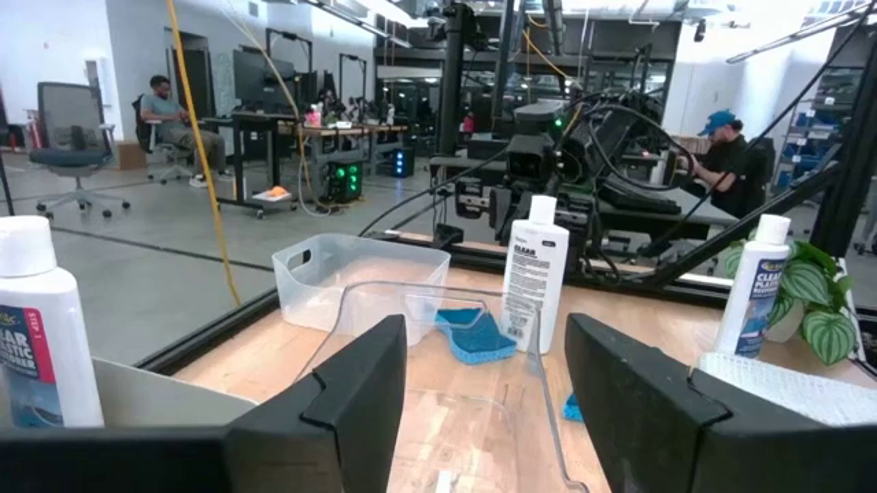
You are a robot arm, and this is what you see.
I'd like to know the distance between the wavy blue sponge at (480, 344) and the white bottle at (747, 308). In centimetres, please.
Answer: 29.9cm
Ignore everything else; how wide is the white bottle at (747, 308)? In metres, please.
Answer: 0.048m
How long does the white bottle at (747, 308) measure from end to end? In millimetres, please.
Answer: 158mm
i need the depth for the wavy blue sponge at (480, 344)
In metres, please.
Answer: 0.506m
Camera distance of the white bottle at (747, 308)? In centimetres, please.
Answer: 48.7cm
